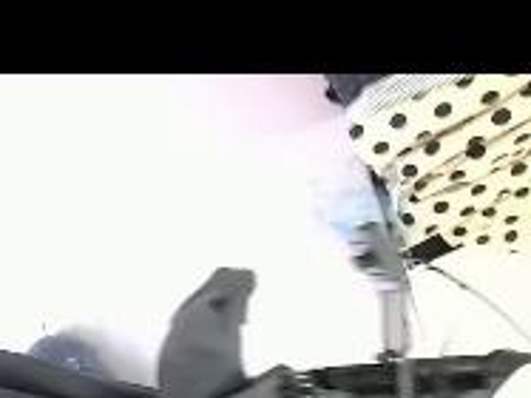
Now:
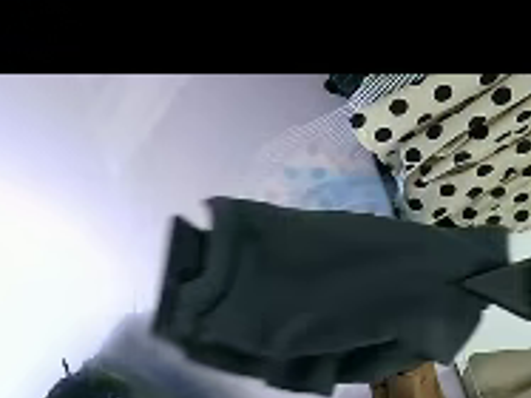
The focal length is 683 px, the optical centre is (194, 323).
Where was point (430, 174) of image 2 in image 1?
[424, 191]
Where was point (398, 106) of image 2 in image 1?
[398, 121]
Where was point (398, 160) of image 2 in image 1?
[395, 175]
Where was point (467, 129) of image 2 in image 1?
[464, 148]
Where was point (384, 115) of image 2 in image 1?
[384, 128]
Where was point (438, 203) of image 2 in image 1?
[431, 219]
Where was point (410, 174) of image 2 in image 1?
[404, 190]
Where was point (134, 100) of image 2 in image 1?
[138, 101]
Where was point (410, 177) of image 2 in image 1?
[404, 193]
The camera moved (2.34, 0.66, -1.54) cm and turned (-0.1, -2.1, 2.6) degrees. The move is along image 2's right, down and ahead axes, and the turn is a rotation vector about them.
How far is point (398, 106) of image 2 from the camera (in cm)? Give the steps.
Same point in image 1: (398, 121)
Lens distortion: small
Corrected for the turn = (398, 121) rotated by (0.1, 2.1, -2.6) degrees = (416, 108)
Shift in x = 416 − 398 = 18 px
Pixels from centre = 416 − 194 = 222 px
Depth = (focal length × move right − pixels from centre × move ahead) / shift = (683 × 2.34 − 222 × (-1.54)) / 18 = (1598.22 − (-341.88)) / 18 = 1940.1 / 18 = 107.8 cm
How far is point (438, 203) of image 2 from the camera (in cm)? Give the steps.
Same point in image 1: (431, 219)
Lens distortion: small
Corrected for the turn = (431, 219) rotated by (0.1, 2.1, -2.6) degrees = (454, 205)
Shift in x = 454 − 438 = 16 px
Pixels from centre = 454 − 194 = 260 px
Depth = (focal length × move right − pixels from centre × move ahead) / shift = (683 × 2.34 − 260 × (-1.54)) / 16 = (1598.22 − (-400.4)) / 16 = 1998.62 / 16 = 124.9 cm
